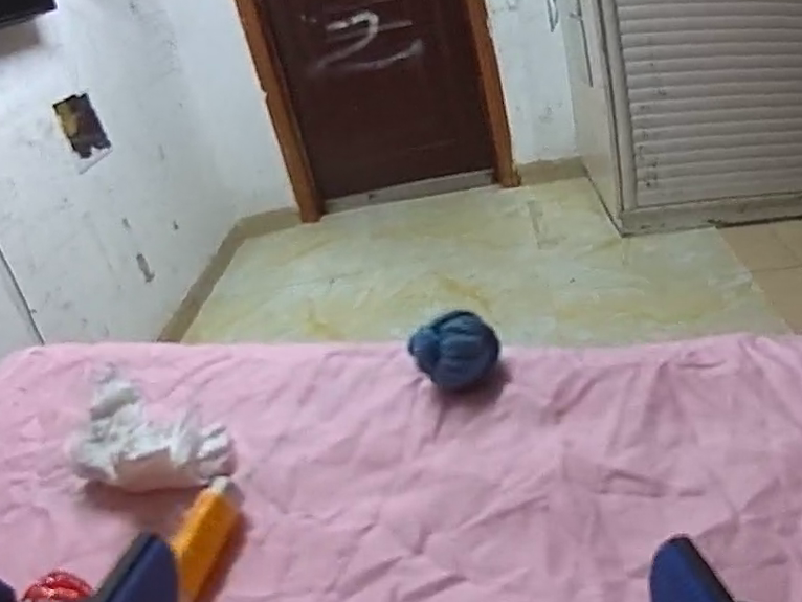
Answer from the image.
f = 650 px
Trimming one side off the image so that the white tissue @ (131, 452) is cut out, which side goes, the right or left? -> left
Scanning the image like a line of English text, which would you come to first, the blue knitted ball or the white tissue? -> the white tissue
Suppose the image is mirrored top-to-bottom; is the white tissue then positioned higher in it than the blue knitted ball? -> yes
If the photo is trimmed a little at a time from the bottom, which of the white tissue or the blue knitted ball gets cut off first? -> the white tissue
